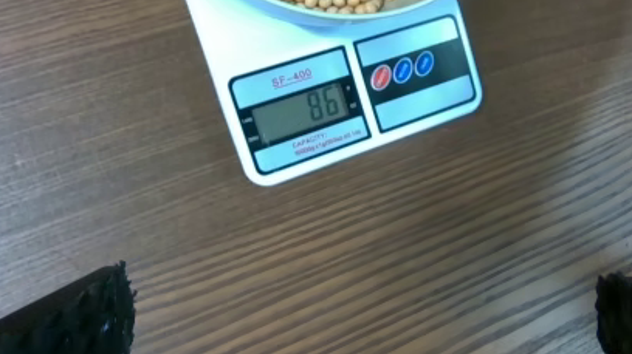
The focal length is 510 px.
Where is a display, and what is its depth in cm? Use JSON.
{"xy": [312, 108], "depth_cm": 28.3}
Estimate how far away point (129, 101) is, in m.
0.271
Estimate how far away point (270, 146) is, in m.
0.276
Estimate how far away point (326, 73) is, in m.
0.285
